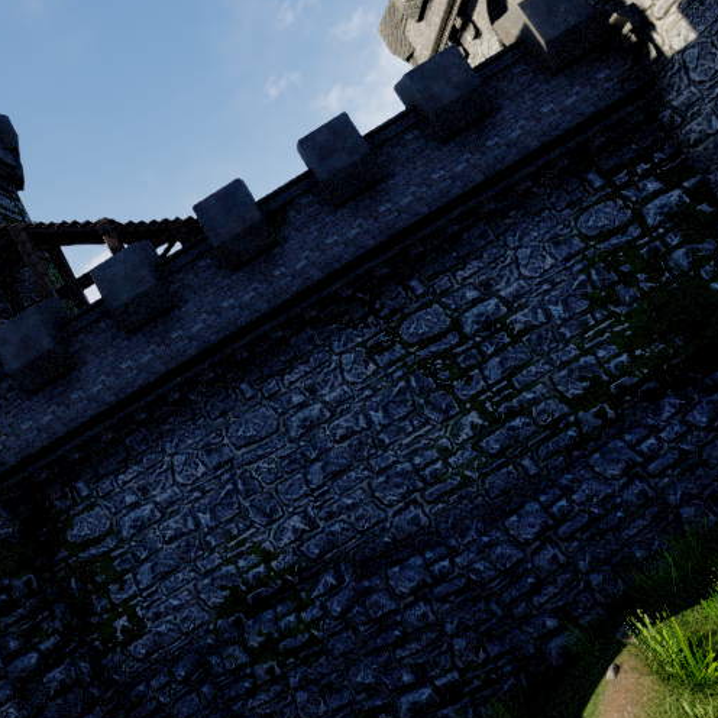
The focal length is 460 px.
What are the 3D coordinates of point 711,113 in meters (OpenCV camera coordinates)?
(7.69, -5.41, 10.30)

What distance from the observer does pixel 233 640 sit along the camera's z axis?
37.3ft

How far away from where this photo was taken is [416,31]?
1661 cm

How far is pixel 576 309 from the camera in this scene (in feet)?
37.1

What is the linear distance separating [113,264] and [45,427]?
451cm

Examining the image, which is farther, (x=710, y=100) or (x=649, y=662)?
(x=710, y=100)

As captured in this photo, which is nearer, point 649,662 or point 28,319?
point 649,662

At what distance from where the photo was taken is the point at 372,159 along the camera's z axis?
1071 centimetres

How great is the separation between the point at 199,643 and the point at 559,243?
13096 mm

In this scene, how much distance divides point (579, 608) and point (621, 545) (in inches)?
62.8

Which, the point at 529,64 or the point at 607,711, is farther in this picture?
the point at 529,64

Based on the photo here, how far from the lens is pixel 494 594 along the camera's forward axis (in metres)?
10.6

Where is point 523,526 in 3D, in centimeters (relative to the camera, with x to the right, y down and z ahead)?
(357, 363, 1064)

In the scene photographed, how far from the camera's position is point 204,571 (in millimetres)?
11585

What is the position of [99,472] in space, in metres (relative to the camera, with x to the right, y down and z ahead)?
(-6.73, 2.91, 11.79)

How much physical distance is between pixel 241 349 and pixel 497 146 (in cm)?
789

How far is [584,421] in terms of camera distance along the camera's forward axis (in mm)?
11248

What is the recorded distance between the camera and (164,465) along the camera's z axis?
11.7 m

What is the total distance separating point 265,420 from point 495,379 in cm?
572

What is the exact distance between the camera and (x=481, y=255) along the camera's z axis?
11463 mm

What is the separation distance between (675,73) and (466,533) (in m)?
11.4
